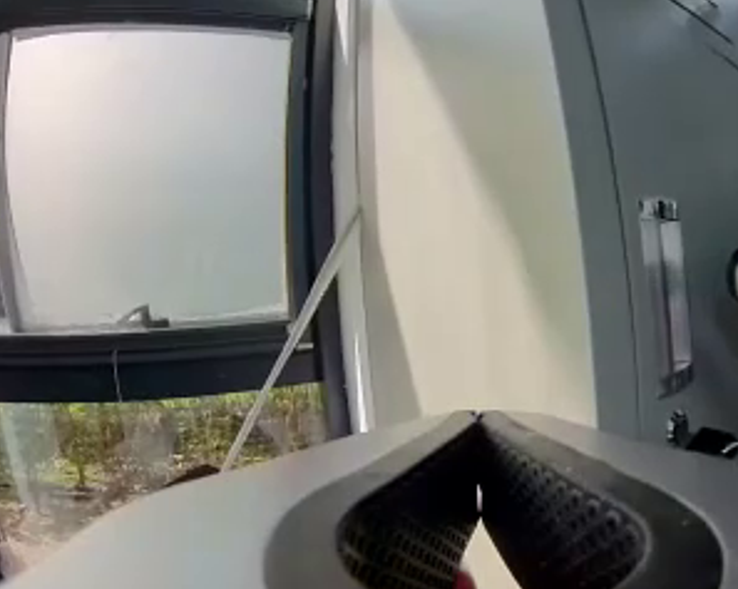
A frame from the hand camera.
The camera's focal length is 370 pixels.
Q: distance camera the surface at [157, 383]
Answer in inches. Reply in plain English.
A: 29 inches or so.
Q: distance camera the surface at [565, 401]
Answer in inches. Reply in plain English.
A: 6 inches or so.
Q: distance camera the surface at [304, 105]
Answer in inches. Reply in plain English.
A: 32 inches or so.
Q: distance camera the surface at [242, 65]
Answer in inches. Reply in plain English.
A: 33 inches or so.
